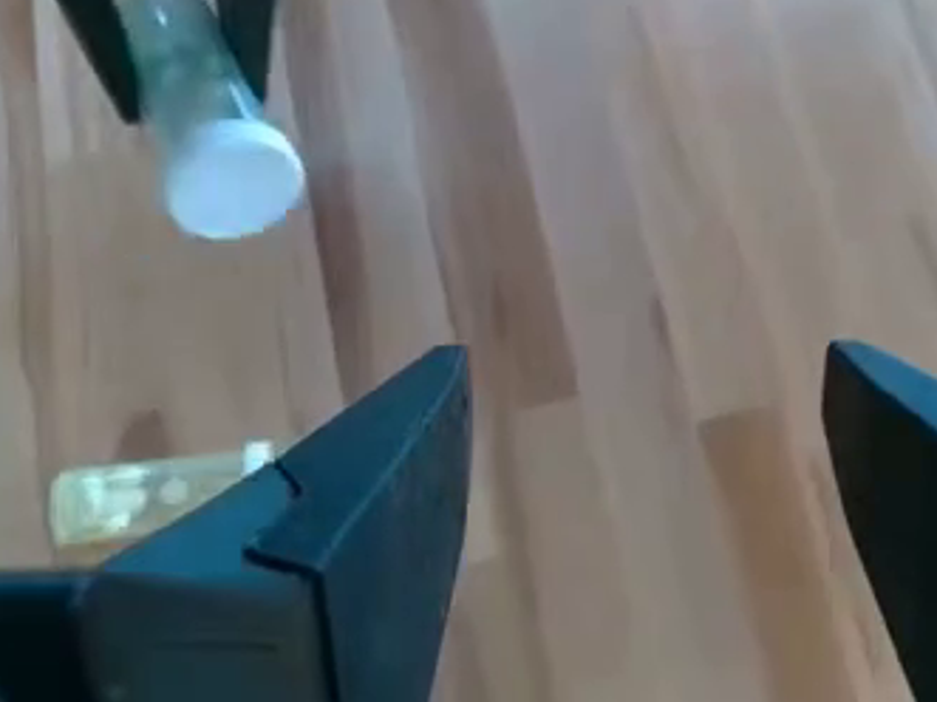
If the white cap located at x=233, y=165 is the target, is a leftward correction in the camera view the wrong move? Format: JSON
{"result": "no"}
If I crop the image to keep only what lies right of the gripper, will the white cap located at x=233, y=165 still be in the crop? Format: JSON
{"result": "no"}
